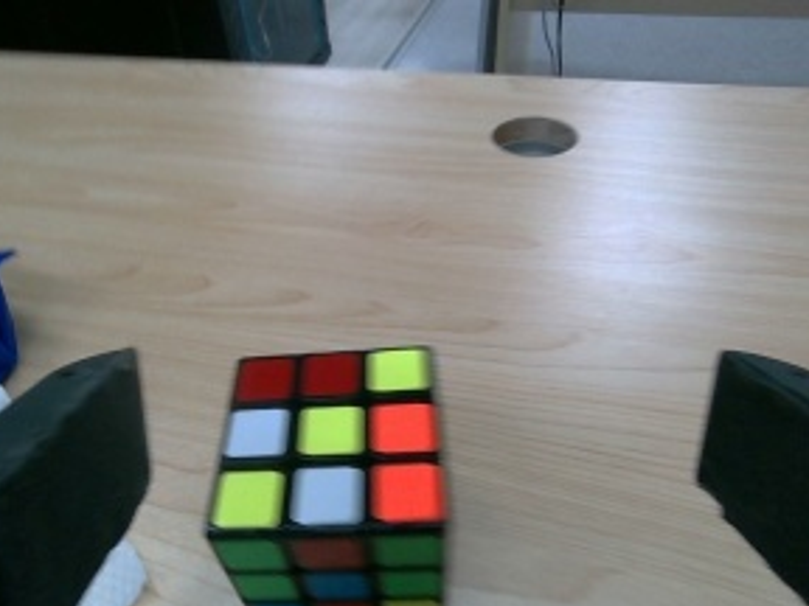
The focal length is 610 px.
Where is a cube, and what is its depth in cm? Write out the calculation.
Location: (332, 475)
Edge pixels: (211, 487), (444, 483)
Span in pixels = sqrt((444 - 211)**2 + (487 - 483)**2) = 233 px
True span ~ 5.4 cm
Distance = focal length * true span / span in pixels = 610 * 5.4 / 233 = 14.1 cm
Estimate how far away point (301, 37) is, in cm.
169.5
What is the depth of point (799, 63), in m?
1.435
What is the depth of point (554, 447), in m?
0.211
